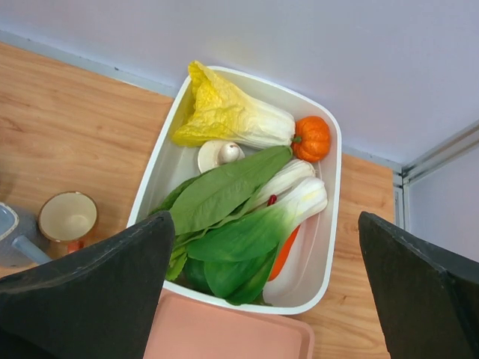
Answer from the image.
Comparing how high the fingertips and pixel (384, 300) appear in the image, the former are higher.
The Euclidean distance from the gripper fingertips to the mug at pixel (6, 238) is 33.0 centimetres.
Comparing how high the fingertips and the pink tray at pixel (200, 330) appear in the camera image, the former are higher.
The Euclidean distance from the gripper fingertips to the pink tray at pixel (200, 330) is 33.9 centimetres.
